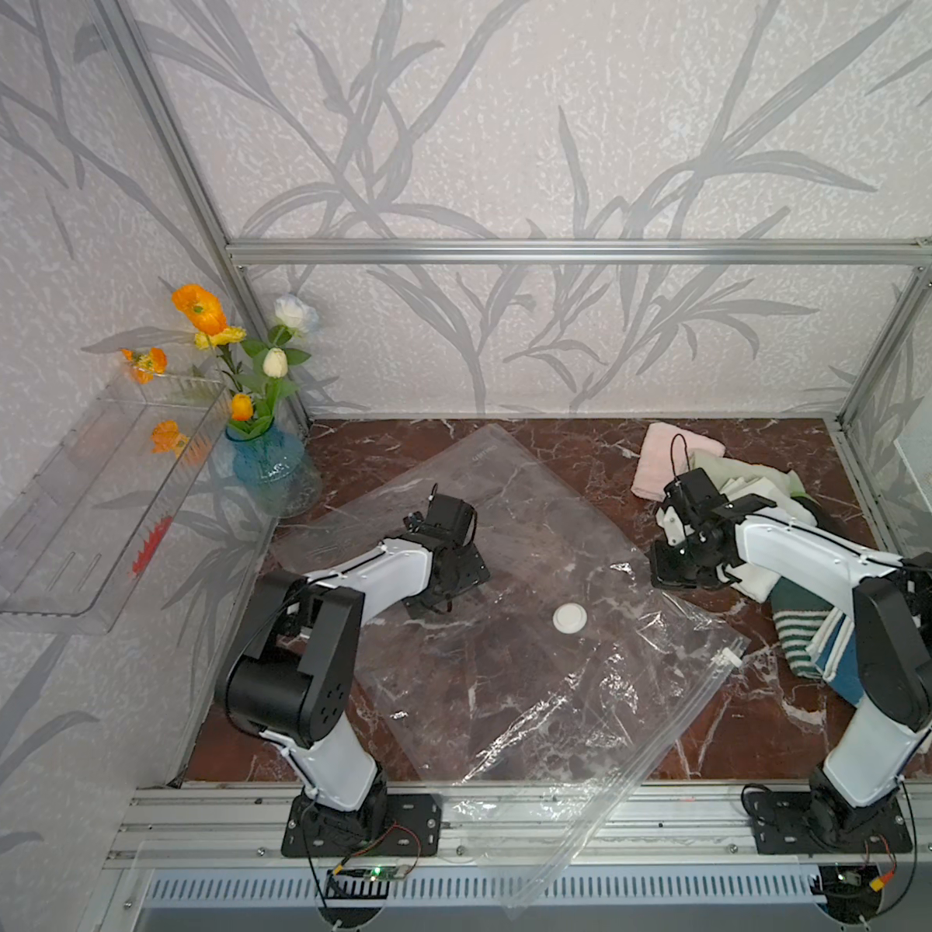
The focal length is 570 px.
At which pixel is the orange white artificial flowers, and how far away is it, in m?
(259, 366), 0.911 m
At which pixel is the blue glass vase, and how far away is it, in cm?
(272, 467), 98.8 cm
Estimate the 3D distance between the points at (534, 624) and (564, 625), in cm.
5.3
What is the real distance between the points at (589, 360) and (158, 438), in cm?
74.9
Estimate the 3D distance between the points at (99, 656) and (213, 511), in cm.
29.3
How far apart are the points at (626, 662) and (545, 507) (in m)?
0.34
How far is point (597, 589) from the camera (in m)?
0.97
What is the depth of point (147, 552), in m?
0.65
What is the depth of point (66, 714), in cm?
67.6
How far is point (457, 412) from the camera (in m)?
1.27
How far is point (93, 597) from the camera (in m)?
0.56
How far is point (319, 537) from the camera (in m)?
1.08
